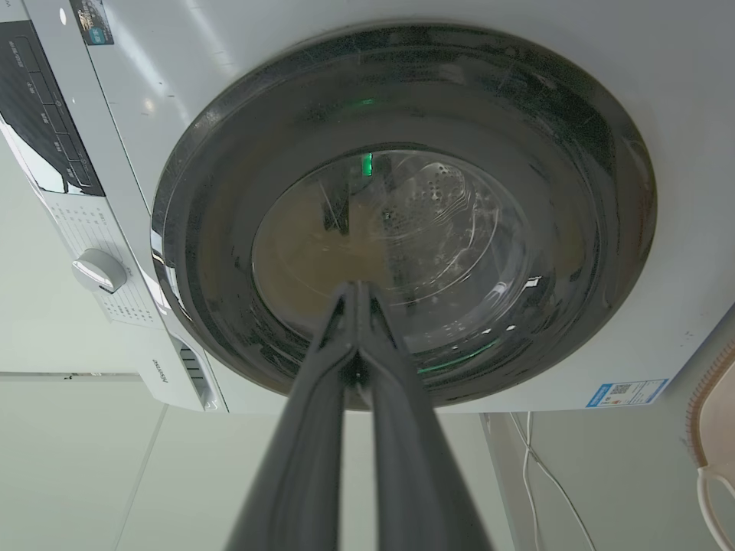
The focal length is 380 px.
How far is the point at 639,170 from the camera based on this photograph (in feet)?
1.05

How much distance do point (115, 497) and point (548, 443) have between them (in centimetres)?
129.1

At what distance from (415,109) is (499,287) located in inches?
10.37

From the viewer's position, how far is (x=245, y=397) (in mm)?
590

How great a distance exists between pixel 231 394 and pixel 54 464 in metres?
1.07

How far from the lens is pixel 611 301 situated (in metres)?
0.42

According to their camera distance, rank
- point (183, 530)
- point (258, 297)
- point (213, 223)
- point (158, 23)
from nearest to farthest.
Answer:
1. point (158, 23)
2. point (213, 223)
3. point (258, 297)
4. point (183, 530)

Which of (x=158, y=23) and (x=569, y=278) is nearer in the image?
(x=158, y=23)

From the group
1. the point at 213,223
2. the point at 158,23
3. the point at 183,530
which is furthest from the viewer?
the point at 183,530

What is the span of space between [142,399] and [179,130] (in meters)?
1.33

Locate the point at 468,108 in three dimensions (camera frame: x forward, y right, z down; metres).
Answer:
(0.283, 0.074, -0.125)

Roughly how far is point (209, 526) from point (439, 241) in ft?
3.58

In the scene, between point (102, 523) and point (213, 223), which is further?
point (102, 523)

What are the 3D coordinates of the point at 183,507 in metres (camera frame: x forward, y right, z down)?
(1.086, -0.539, 0.680)

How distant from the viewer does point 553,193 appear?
0.35m

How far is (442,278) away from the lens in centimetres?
50.4

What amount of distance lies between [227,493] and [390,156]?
3.804 ft

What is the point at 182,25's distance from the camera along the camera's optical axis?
27.2 centimetres

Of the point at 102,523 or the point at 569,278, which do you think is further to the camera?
the point at 102,523

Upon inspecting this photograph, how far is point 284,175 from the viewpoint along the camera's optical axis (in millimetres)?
324

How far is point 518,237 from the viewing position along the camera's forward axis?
0.41m

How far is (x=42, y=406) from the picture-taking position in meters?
1.30

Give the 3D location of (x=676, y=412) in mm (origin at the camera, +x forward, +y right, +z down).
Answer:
(641, 514, 229)
